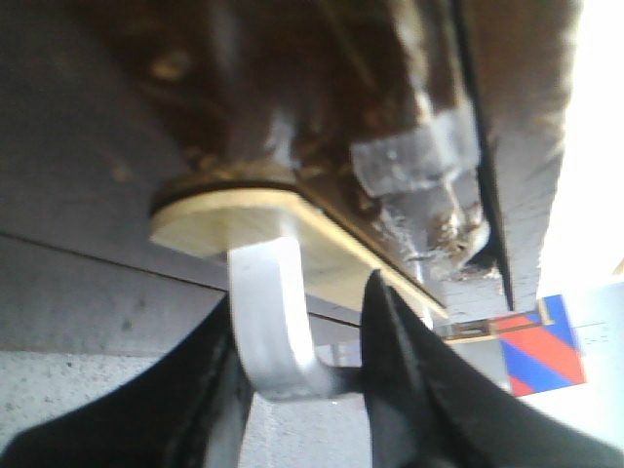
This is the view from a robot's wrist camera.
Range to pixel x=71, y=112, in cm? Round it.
6
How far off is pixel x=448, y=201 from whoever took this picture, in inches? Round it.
4
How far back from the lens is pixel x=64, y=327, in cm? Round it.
15
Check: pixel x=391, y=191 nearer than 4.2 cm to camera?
No
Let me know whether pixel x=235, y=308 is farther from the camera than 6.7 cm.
Yes
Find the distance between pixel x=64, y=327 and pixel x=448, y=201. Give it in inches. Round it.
5
